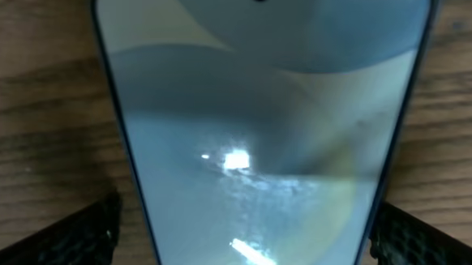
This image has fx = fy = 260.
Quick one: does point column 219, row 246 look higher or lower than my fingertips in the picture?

lower

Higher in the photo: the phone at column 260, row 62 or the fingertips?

the phone at column 260, row 62

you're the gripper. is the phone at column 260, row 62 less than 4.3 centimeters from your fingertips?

no

